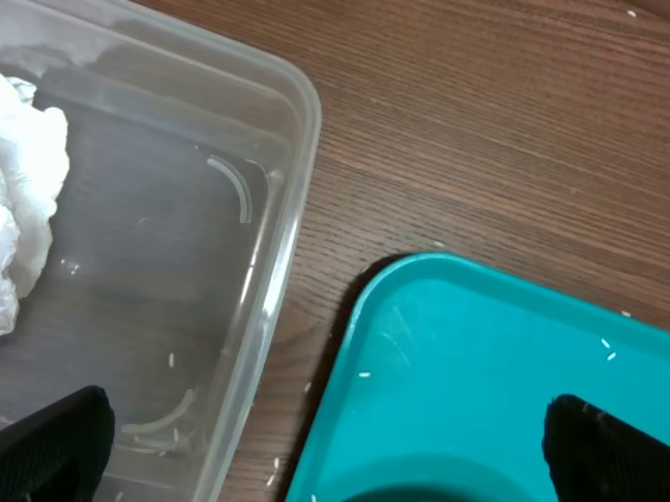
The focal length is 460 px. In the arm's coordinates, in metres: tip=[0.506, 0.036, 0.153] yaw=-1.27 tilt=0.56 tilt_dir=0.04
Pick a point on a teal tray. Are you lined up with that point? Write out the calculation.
Teal tray: pixel (471, 343)
Going straight down, the gripper lands at: (282, 337)
Error right in the picture ≈ 0.109 m
Error up in the picture ≈ -0.004 m
Picture right, in the arm's axes = (cos(yaw), sin(yaw)) = (cos(-1.27), sin(-1.27)) = (0.296, -0.955)
Picture up, in the arm's axes = (-sin(yaw), cos(yaw)) = (0.955, 0.296)
Move = error right · picture right + error up · picture up = 0.109 · (0.296, -0.955) + (-0.004) · (0.955, 0.296) = (0.028, -0.105) m
New position = tip + move = (0.506, 0.036) + (0.028, -0.105) = (0.534, -0.069) m
Length of the move = √(0.028² + (-0.105)²) = 0.109 m
Lined up (within 0.02 m)? 0.109 ≥ 0.02, so no
